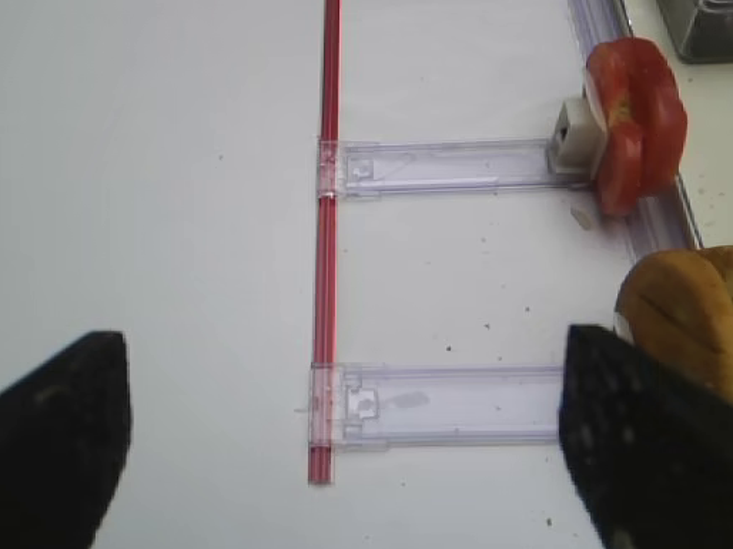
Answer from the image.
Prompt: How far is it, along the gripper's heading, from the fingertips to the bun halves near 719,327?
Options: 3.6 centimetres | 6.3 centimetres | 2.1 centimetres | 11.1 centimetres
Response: 11.1 centimetres

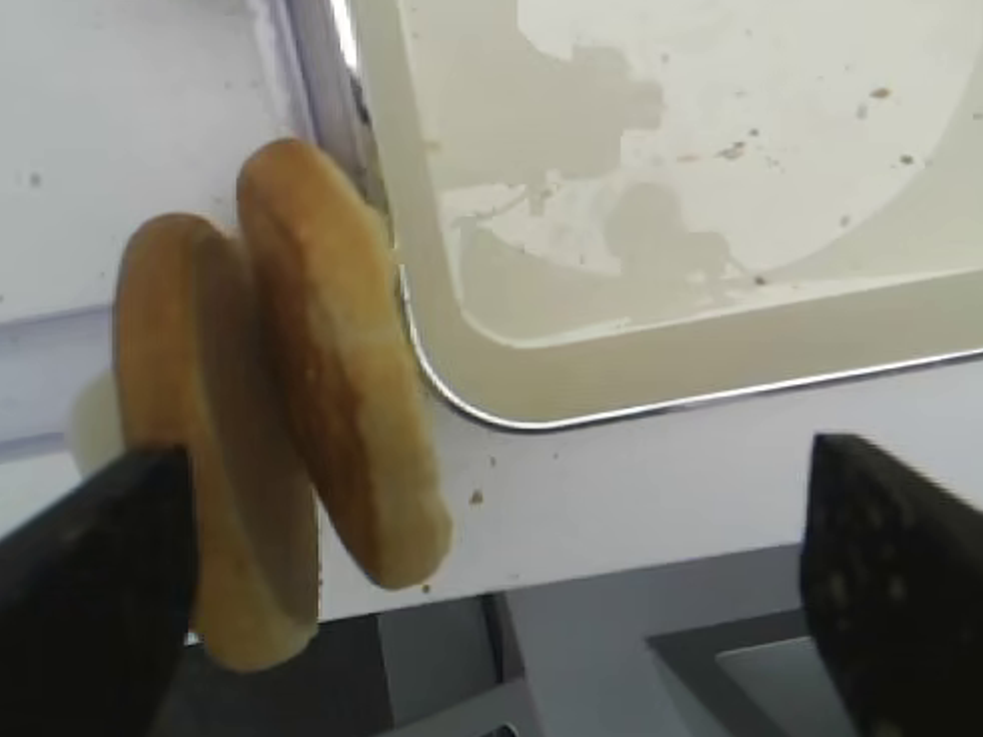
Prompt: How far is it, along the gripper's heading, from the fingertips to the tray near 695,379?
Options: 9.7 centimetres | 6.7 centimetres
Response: 9.7 centimetres

